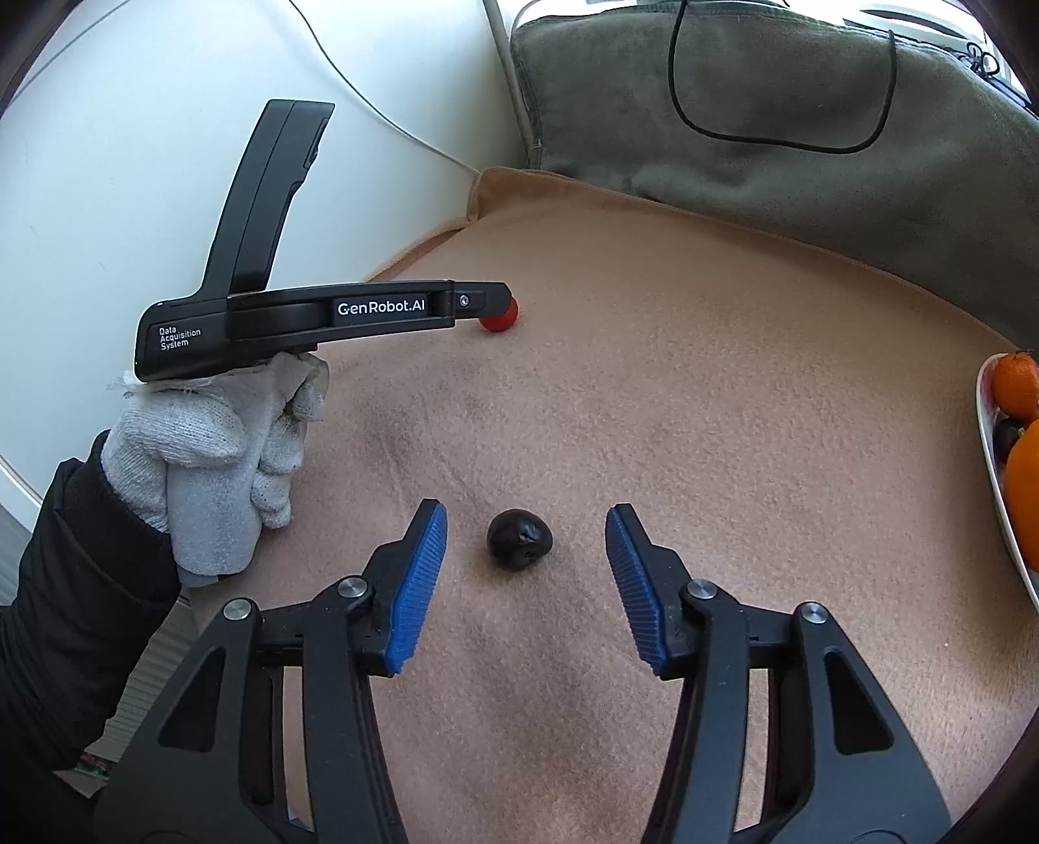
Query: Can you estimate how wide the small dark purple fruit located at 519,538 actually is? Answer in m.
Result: About 0.02 meters
